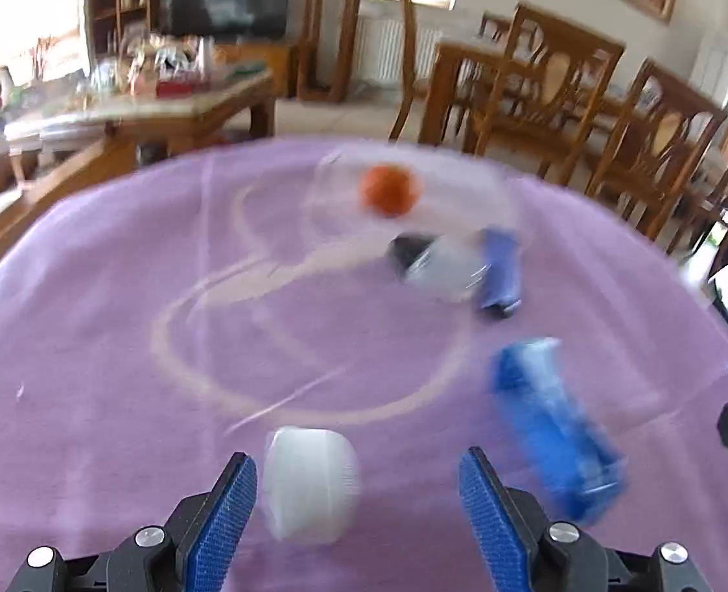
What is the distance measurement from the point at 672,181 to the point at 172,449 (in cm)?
200.8

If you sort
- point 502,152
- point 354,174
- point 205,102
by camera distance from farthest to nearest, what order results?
point 502,152, point 205,102, point 354,174

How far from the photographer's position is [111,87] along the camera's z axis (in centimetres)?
152.1

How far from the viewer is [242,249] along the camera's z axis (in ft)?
0.743

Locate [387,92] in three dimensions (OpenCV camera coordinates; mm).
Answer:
(187, -1649, 2926)

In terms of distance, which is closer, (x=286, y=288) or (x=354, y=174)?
(x=286, y=288)

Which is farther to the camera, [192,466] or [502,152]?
[502,152]

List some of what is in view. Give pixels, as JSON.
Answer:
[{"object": "white crumpled ball", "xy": [310, 483]}]

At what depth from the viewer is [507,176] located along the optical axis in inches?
12.91

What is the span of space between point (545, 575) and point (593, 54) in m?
1.586

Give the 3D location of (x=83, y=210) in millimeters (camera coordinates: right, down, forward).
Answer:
(-211, -74, 247)

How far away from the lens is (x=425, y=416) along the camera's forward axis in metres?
0.163

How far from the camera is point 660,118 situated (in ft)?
3.811

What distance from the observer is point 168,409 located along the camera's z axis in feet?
0.483

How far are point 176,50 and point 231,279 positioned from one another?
2.007m

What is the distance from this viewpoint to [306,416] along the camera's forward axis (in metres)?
0.155

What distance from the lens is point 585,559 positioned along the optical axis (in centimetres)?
5.5

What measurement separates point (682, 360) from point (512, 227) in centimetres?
15.4
